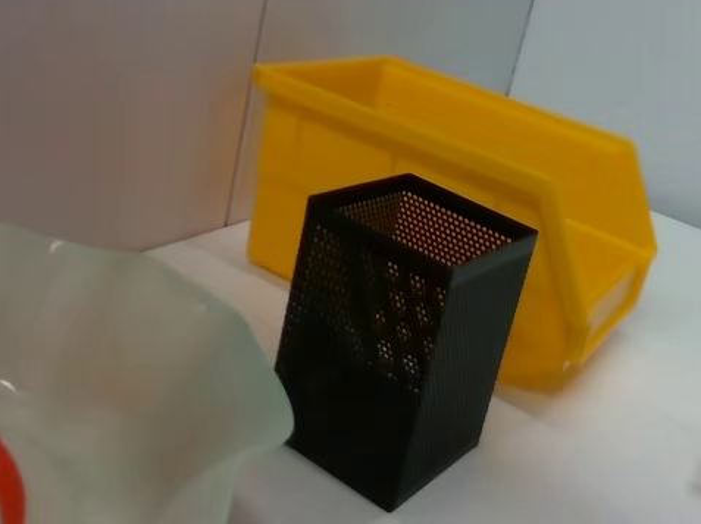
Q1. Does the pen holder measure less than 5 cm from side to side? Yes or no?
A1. no

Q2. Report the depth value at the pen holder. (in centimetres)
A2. 34.3 cm

